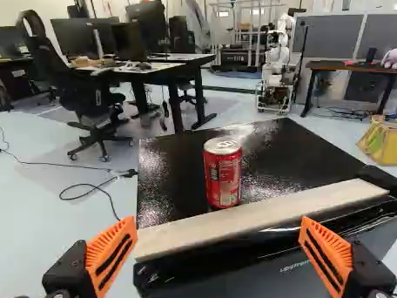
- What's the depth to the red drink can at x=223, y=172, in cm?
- It's about 29.6 cm away.
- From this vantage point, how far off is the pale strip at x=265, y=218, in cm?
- It's about 30.2 cm away.
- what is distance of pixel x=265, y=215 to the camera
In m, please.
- About 0.307 m from the camera.
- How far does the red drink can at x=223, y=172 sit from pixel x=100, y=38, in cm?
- It's about 269.3 cm.
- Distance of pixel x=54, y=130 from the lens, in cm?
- I'd estimate 298.8 cm.
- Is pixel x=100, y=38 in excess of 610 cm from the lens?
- no
